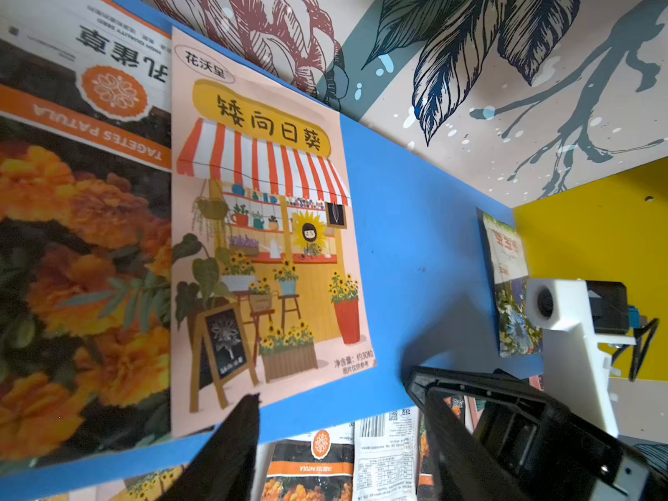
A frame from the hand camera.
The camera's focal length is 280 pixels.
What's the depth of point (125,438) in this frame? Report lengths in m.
0.102 m
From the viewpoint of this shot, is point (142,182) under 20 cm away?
yep
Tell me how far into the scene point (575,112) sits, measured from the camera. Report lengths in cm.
43.4 cm
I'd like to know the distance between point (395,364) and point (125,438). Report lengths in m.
0.144 m
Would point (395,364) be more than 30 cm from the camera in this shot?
nope
